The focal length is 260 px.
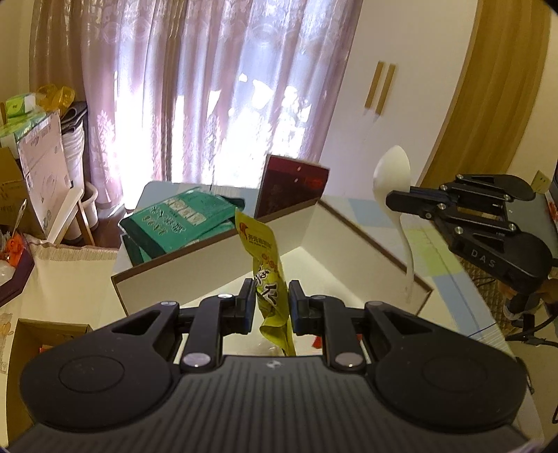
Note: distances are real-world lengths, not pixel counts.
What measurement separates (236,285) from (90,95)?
4.429ft

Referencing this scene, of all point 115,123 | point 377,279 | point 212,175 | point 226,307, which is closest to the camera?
point 226,307

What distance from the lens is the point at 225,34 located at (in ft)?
3.321

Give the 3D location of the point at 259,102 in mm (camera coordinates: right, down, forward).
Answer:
(-74, -642, 1305)

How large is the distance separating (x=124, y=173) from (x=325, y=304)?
158.3cm

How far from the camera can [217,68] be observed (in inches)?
44.36

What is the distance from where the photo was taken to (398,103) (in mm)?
807

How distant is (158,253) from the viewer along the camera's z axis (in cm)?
38.1

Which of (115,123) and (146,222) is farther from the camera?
(115,123)

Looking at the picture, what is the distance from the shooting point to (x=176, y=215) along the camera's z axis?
45.4cm

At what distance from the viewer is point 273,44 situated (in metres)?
1.101

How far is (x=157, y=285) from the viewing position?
287 millimetres

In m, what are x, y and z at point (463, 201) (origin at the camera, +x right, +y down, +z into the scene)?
(0.179, -0.019, 0.196)

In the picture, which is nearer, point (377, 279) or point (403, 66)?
point (377, 279)

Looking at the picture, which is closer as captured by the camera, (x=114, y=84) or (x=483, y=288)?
(x=483, y=288)

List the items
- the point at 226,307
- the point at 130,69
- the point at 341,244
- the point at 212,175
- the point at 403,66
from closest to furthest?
the point at 226,307, the point at 341,244, the point at 403,66, the point at 130,69, the point at 212,175

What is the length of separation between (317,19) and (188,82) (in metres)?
0.745

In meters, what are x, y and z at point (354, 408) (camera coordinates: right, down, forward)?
(0.017, 0.040, 0.043)

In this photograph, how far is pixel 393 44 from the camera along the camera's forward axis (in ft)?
2.539

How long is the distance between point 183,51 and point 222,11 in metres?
0.277

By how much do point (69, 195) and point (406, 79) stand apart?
1506 millimetres

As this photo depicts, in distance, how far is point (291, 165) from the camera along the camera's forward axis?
0.417m

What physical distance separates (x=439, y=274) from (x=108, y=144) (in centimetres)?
161.8
